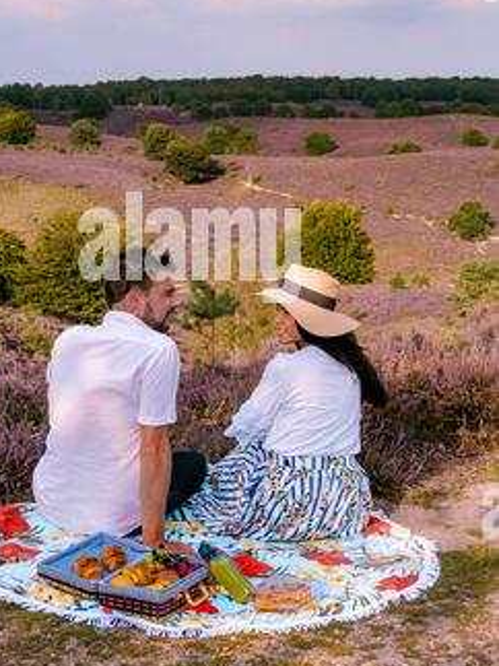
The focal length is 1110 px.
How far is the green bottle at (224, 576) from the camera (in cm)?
442.8
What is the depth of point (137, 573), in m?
4.26
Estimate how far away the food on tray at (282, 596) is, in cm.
436.3
